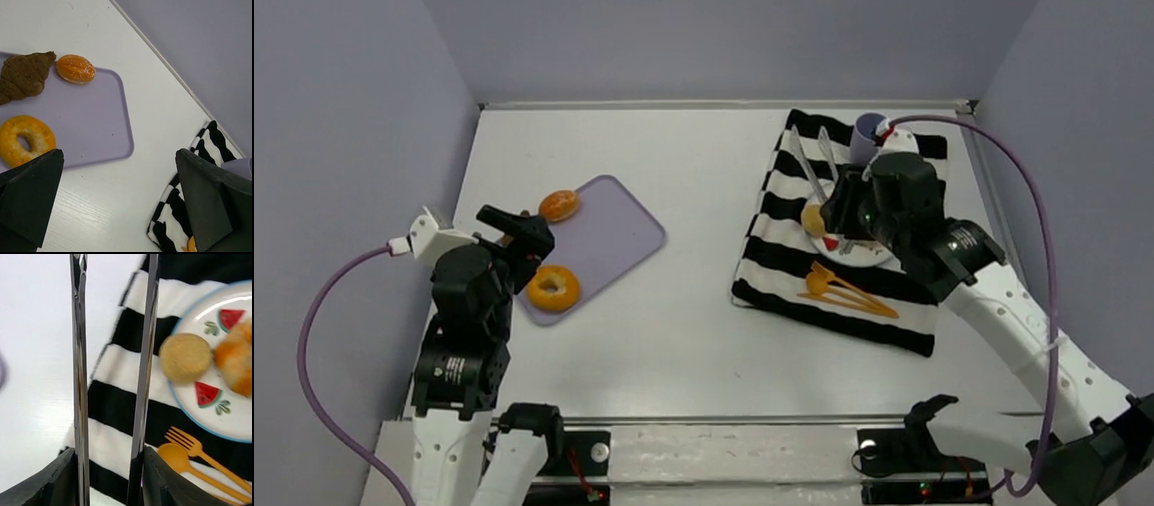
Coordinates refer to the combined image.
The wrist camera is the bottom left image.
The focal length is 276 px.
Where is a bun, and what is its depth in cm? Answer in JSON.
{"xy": [186, 357], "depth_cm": 33.8}
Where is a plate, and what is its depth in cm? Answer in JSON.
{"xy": [244, 422], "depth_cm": 34.2}
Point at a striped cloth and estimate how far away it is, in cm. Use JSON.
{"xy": [174, 422], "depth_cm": 36.4}
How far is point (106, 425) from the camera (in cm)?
38.5
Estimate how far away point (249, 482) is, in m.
0.335
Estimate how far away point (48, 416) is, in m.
0.426
